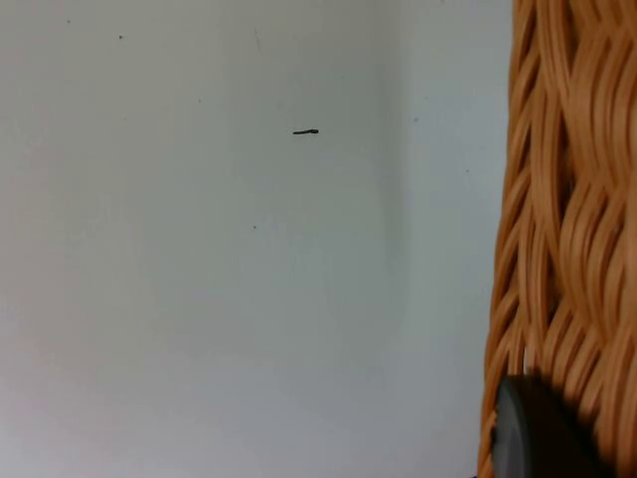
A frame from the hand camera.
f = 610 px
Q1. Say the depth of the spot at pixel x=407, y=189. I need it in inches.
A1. 14.0 in

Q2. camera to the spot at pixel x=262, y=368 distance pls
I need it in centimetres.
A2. 33.6 cm

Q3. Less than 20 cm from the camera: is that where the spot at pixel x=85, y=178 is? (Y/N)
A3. N

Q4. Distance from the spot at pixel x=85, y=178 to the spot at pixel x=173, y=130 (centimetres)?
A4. 4.7 cm

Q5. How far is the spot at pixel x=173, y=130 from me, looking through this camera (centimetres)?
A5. 29.7 cm

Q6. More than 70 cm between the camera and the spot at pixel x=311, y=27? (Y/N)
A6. N

